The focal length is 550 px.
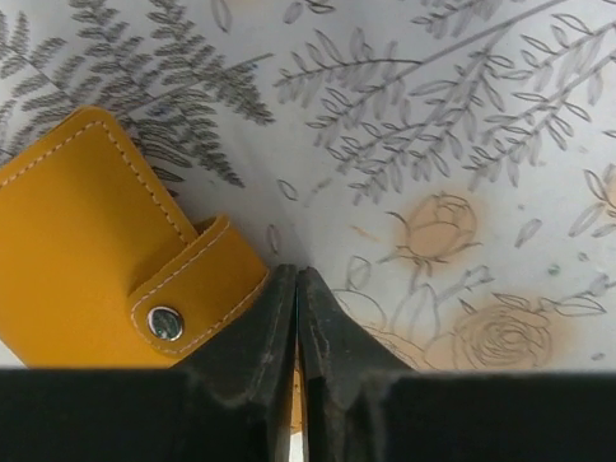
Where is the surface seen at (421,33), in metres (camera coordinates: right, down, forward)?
(0.025, -0.043, 0.119)

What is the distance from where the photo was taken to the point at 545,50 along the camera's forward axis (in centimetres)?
11.8

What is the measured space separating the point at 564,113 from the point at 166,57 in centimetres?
9.3

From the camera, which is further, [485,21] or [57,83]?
[57,83]

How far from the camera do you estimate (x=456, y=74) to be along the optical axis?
122 mm

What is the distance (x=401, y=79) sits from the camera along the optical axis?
0.409ft

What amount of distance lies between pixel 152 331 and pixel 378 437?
114mm

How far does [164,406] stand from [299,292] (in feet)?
0.303

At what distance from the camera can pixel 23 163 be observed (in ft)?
0.422

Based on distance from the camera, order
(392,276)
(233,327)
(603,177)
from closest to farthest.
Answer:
(233,327) < (603,177) < (392,276)

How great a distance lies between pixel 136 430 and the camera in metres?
0.032

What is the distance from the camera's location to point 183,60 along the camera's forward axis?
0.130 meters

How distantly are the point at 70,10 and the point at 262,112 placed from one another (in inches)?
2.03

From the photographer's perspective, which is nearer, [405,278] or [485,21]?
[485,21]

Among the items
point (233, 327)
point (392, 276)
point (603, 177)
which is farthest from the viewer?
point (392, 276)

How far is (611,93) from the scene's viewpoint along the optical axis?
0.120m

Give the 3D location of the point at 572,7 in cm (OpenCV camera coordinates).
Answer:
(5.5, -4.7, 11.3)

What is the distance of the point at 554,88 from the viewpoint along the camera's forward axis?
12.1 cm

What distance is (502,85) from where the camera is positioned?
0.401ft

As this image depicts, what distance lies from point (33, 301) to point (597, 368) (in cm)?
15.3

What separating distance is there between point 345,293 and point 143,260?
0.180ft

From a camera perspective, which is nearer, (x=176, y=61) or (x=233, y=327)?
(x=233, y=327)

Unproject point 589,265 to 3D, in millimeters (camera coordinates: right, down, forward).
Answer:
(71, 9, 139)
